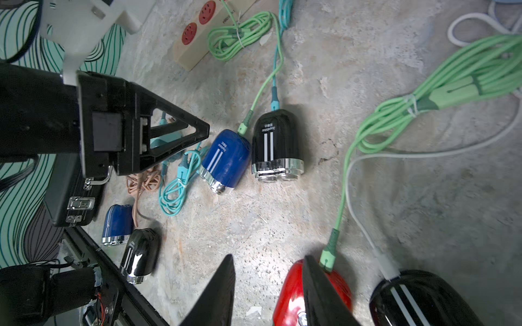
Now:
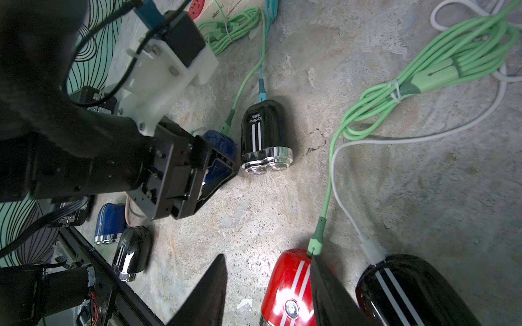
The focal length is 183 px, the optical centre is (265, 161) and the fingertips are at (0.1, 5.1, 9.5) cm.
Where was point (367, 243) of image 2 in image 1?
[381, 257]
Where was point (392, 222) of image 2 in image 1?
[407, 236]
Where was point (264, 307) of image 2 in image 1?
[276, 316]
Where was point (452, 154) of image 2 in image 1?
[469, 171]
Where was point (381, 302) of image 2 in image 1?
[397, 318]
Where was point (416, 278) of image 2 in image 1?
[432, 295]
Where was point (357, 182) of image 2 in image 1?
[370, 195]
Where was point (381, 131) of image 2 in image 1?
[396, 144]
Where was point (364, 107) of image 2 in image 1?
[381, 121]
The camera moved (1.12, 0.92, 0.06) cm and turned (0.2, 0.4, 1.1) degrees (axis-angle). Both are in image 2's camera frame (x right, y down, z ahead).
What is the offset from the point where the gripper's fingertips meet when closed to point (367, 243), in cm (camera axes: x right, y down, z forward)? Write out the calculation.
Same point in image 1: (381, 257)
Lens distortion: small
Corrected for the turn = (381, 257) rotated by (-0.2, -0.4, -1.1) degrees = (381, 255)
Parallax in x = 381 - 367 = 14 px
Pixels from centre = 381 - 265 = 116 px
Depth = (focal length · move right - pixels from centre · move ahead) / parallax = (183 · 1.12 - 116 · 0.06) / 14 = (204.96 - 6.96) / 14 = 198 / 14 = 14.1 cm
Right of the camera ≈ 7.9 cm
Down from the camera ≈ 5.9 cm
From the fingertips = (right, down, depth) - fingertips = (7.9, 5.9, 14.1) - (0.1, 5.1, 9.5) = (7.8, 0.8, 4.6) cm
Between the fingers? no
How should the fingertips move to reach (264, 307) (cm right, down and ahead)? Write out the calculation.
Same point in image 1: (276, 316)
Lens distortion: small
Corrected for the turn = (276, 316) rotated by (-0.2, -0.4, -1.1) degrees = (278, 317)
Parallax in x = 278 - 264 = 14 px
Pixels from centre = 278 - 265 = 13 px
Depth = (focal length · move right - pixels from centre · move ahead) / parallax = (183 · 1.12 - 13 · 0.06) / 14 = (204.96 - 0.78) / 14 = 204.18 / 14 = 14.6 cm
Right of the camera ≈ -0.1 cm
Down from the camera ≈ 10.9 cm
From the fingertips = (right, down, depth) - fingertips = (-0.1, 10.9, 14.6) - (0.1, 5.1, 9.5) = (-0.2, 5.8, 5.1) cm
Between the fingers? no
